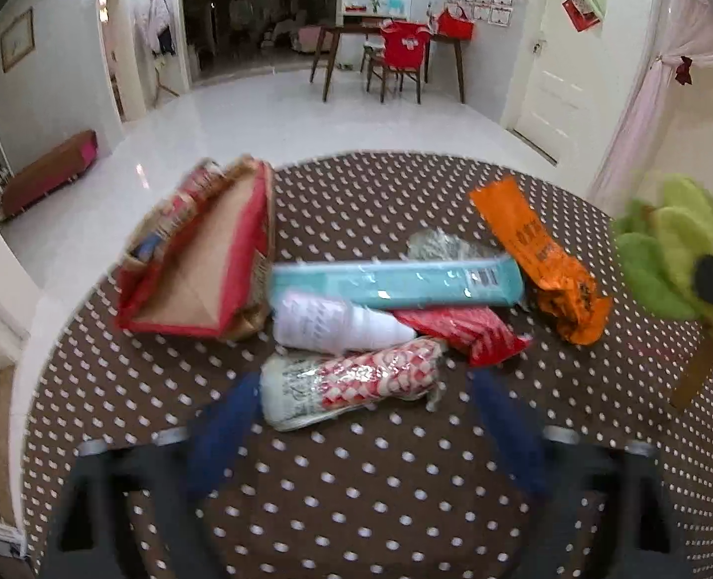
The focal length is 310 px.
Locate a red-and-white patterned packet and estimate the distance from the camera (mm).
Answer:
(357, 381), 119 mm

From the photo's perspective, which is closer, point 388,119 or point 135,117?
point 388,119

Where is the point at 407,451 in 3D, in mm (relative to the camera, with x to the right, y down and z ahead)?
(20, 65, 110)

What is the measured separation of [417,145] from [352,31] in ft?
4.432

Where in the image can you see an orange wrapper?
(541, 261)

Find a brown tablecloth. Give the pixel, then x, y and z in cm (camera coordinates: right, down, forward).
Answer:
[362,495], at (0.2, 7.8, 9.8)

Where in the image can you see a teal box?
(396, 284)

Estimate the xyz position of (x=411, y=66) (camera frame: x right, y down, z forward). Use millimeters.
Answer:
(462, -1930, 2118)

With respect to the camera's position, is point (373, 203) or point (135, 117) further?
point (135, 117)

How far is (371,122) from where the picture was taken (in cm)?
205.1

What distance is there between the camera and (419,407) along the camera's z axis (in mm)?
121

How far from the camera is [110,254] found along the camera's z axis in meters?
1.153

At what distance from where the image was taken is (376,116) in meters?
2.136

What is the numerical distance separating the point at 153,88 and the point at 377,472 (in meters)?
4.484

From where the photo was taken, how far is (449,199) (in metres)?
0.202

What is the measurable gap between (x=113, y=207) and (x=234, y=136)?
0.987 metres

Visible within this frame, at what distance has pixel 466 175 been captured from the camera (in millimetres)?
224

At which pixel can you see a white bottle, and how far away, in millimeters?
[337, 326], 125 millimeters

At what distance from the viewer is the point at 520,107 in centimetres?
210.4

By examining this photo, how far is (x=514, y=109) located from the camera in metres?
2.138

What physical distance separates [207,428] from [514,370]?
13.3 centimetres

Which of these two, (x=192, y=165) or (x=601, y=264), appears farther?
(x=192, y=165)
